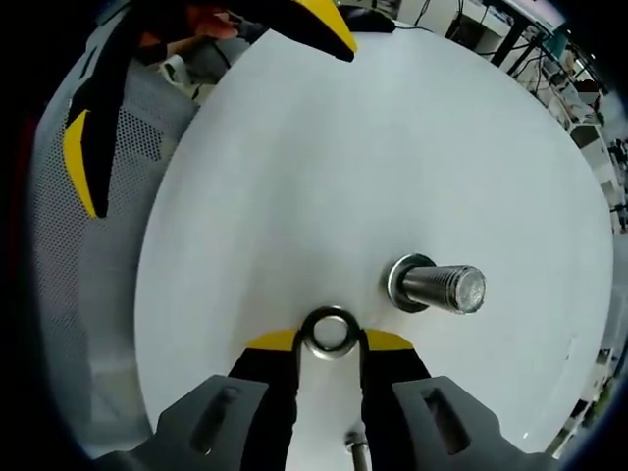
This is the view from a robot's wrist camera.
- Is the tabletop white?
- Yes, it is.
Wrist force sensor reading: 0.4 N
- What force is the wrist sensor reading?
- The wrist force sensor reads 0.4 N.
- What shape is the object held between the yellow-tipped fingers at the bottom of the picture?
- A ring
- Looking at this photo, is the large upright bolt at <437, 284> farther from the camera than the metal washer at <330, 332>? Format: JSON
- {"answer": false}
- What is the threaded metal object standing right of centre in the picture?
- A bolt
